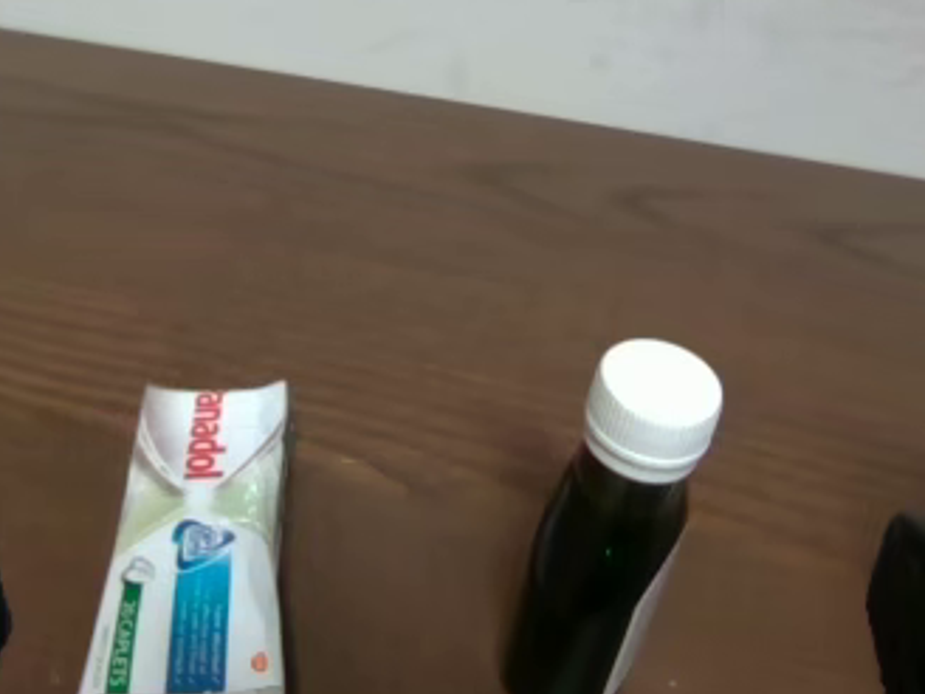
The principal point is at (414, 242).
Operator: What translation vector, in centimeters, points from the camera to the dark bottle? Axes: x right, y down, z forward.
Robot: (4.7, 6.8, 22.0)
